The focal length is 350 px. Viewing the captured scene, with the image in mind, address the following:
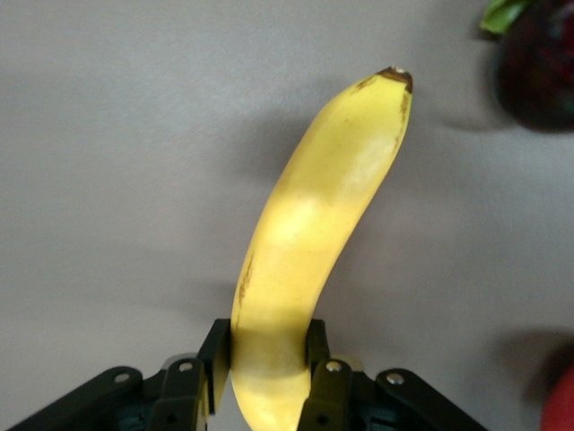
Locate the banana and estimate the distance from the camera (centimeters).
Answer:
[308, 241], 13.4 centimeters

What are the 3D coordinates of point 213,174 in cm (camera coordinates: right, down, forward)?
(-4.0, -2.4, 18.4)

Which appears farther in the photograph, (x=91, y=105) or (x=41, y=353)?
(x=41, y=353)

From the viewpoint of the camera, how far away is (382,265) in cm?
18.8

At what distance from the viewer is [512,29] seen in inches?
5.04

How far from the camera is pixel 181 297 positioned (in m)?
0.204

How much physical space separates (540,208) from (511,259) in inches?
1.15

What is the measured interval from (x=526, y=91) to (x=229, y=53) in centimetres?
12.9

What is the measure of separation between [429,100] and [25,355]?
0.935 feet

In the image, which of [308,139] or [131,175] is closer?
[308,139]

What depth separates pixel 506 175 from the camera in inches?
6.70

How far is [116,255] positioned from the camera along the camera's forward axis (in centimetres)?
20.1

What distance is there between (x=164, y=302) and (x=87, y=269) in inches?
1.96

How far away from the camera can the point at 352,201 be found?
132mm

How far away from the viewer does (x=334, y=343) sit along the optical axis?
0.662 ft

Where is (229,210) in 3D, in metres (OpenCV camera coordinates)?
(-0.033, -0.005, 0.188)

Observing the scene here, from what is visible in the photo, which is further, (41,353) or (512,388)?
(41,353)

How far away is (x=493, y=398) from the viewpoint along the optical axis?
19.8 cm
